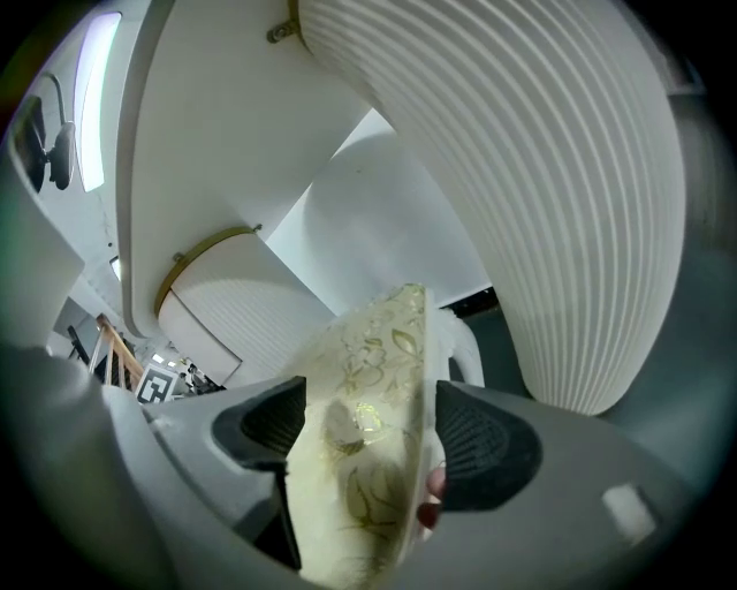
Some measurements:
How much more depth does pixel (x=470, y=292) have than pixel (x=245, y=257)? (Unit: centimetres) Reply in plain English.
Taking pixel (x=245, y=257) as the reference, pixel (x=470, y=292) is farther away by 19.6 centimeters.

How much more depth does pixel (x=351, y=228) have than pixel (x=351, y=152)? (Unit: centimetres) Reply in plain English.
Taking pixel (x=351, y=152) as the reference, pixel (x=351, y=228) is farther away by 14.8 centimeters.

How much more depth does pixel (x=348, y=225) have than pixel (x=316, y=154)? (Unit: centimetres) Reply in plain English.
Taking pixel (x=316, y=154) as the reference, pixel (x=348, y=225) is farther away by 18.4 centimeters.

